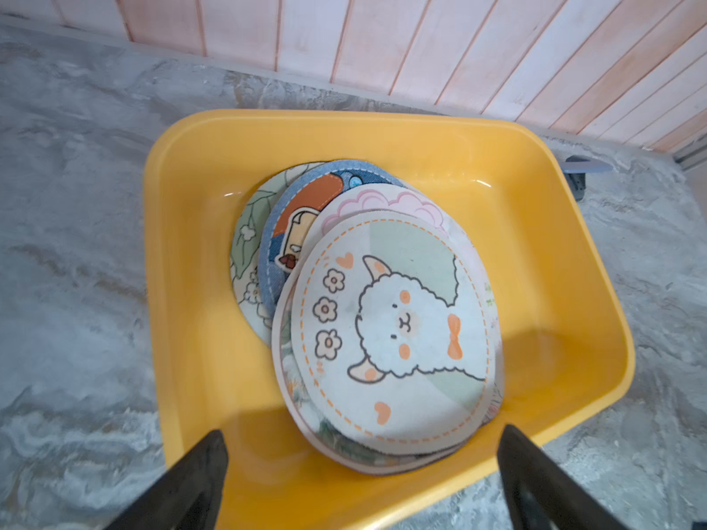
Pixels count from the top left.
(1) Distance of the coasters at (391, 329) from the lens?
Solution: Roughly 0.234 metres from the viewpoint.
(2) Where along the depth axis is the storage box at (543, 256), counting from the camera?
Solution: It's about 0.296 metres away.
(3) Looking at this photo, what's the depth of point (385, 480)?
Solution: Depth: 0.185 metres.
